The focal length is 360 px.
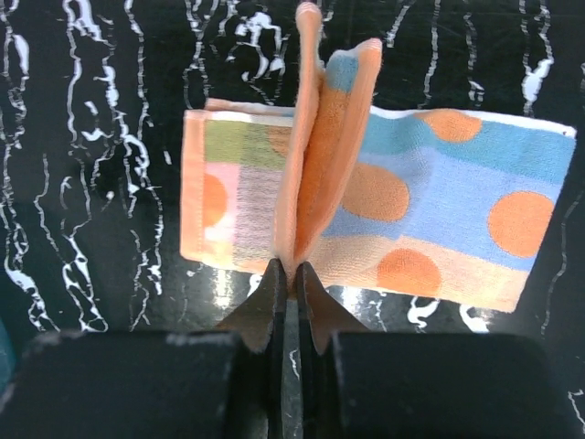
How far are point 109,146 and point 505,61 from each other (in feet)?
0.964

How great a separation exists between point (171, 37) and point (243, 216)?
0.138 meters

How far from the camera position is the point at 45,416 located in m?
0.030

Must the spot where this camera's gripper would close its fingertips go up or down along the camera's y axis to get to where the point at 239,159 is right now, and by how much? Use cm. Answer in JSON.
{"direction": "up", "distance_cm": 6.6}

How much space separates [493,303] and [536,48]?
17.9 centimetres

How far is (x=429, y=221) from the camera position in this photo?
0.835ft

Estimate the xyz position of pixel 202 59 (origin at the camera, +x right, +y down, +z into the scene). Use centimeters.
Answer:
(-6.7, -11.8, 25.6)

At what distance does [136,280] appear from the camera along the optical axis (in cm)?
30.4

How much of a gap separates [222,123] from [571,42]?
23.8 centimetres

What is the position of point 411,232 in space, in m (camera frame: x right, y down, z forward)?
(0.083, 0.007, 0.258)

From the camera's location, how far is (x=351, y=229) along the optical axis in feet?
0.856

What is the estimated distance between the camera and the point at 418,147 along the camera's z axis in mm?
242

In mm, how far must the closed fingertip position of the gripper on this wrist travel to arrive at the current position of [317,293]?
42

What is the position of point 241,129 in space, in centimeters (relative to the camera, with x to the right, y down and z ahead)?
(-3.9, -6.7, 25.5)

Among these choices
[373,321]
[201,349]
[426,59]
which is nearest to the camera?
[201,349]

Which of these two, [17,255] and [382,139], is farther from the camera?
[17,255]

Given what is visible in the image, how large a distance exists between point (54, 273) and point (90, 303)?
0.130 ft

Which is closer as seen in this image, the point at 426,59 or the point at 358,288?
the point at 426,59

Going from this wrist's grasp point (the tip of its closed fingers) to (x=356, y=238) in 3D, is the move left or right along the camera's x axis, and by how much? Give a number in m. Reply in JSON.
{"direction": "right", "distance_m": 0.046}

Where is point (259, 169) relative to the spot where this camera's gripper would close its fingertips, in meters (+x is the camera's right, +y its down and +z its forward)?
(-0.025, -0.059, 0.113)

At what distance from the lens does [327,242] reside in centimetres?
26.5

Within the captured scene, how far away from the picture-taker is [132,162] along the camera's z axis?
0.279m

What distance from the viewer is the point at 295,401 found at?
31.7 cm

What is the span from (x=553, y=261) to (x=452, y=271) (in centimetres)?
7.8

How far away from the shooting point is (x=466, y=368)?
3.2cm

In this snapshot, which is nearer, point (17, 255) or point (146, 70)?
point (146, 70)

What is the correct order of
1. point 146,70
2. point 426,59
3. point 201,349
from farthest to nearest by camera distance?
point 146,70
point 426,59
point 201,349
